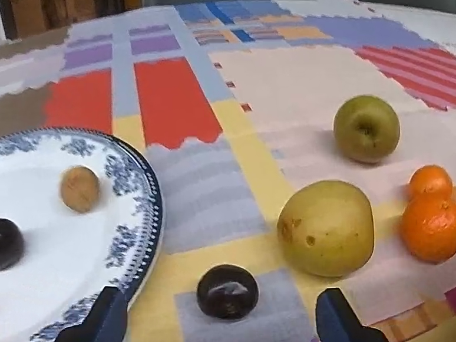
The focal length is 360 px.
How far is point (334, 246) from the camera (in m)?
0.156
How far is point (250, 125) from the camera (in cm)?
28.9
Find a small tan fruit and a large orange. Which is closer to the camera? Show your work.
Small tan fruit: pixel (79, 181), depth ~ 20.6 cm
Large orange: pixel (432, 219), depth ~ 17.2 cm
Compare the depths: 17.2 < 20.6
Closer to the camera: large orange
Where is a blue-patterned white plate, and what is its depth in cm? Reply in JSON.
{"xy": [17, 309], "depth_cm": 16.3}
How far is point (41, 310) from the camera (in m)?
0.163
